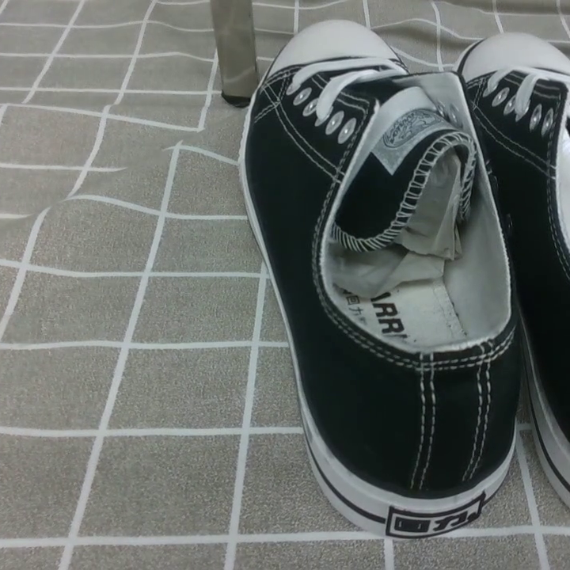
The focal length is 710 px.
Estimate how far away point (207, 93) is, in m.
0.41
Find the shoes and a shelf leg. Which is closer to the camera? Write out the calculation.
Shoes: pixel (397, 412), depth ≈ 18.6 cm
Shelf leg: pixel (233, 47), depth ≈ 38.0 cm
Comparison: 18.6 < 38.0
Answer: shoes
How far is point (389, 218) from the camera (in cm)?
24.5
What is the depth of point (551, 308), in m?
0.23
